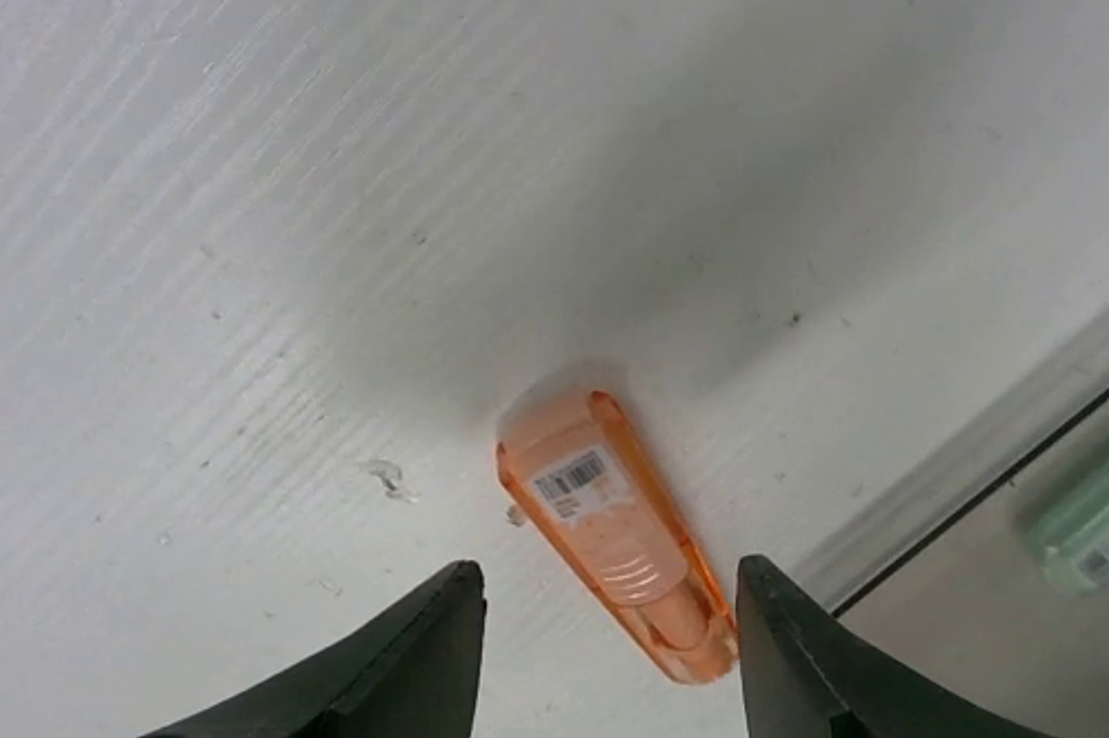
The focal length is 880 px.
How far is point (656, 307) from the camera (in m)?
0.168
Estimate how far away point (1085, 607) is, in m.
0.244
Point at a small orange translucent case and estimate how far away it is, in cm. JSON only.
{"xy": [614, 532], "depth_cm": 17.9}
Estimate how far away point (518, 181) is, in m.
0.150
